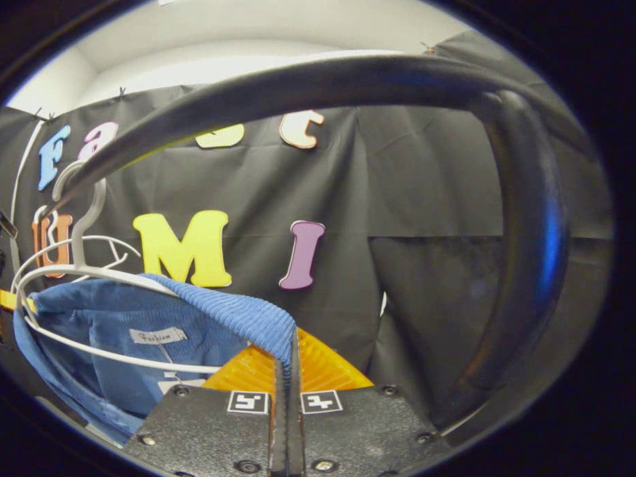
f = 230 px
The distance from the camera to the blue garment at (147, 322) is 5.4in.
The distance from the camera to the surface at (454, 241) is 20.3in.
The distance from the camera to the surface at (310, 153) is 31.9in.
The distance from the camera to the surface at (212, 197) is 26.8in.
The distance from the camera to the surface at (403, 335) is 27.8in.
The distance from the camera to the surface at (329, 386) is 2.9in.
